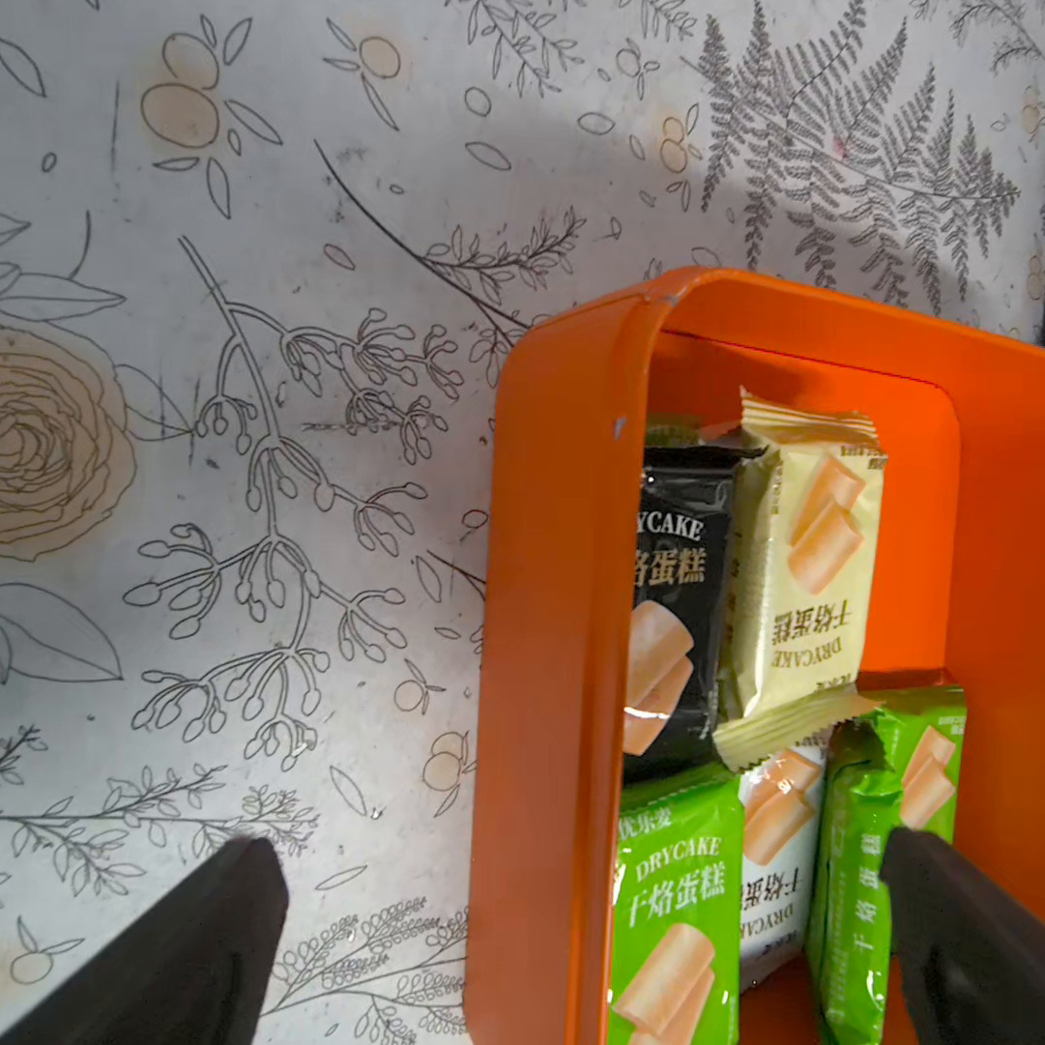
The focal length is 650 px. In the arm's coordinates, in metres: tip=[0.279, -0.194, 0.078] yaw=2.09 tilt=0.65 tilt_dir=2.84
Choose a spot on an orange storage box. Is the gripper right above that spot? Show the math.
Orange storage box: at (534, 613)
Spot straight below the gripper: (424, 705)
Offset right in the picture ≈ 0.014 m
Offset up in the picture ≈ 0.025 m
Picture right, in the arm's axes = (cos(yaw), sin(yaw)) = (cos(2.09), sin(2.09)) = (-0.496, 0.868)
Picture up, in the arm's axes = (-sin(yaw), cos(yaw)) = (-0.868, -0.496)
Move = offset right × picture right + offset up × picture up = 0.014 × (-0.496, 0.868) + 0.025 × (-0.868, -0.496) = (-0.029, 0.000) m
Target = tip + move = (0.279, -0.194) + (-0.029, 0.000) = (0.250, -0.194) m
Length of the move = √((-0.029)² + 0.000²) = 0.029 m
Lined up (within 0.02 m)? 0.029 ≥ 0.02, so no
